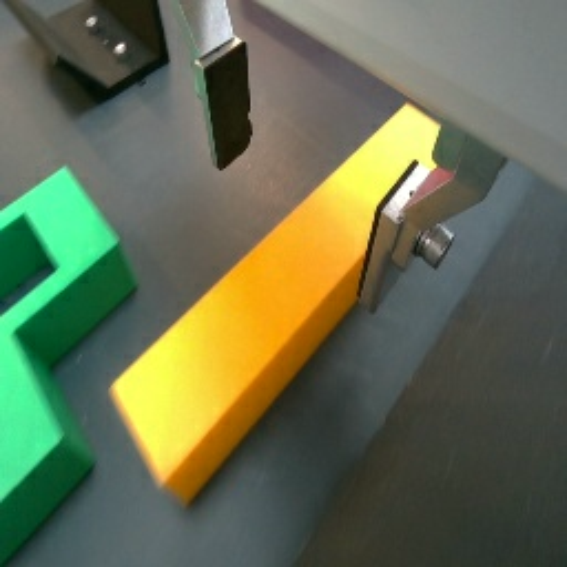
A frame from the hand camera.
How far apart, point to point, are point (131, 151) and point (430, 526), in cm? Approx. 24.5 centimetres
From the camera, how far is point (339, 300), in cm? Approx. 16.7 centimetres
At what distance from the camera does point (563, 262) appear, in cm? Approx. 15.5 centimetres
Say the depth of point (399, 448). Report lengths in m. Approx. 0.139 metres
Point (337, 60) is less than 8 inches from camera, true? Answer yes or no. No
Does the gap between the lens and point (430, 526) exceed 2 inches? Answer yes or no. Yes
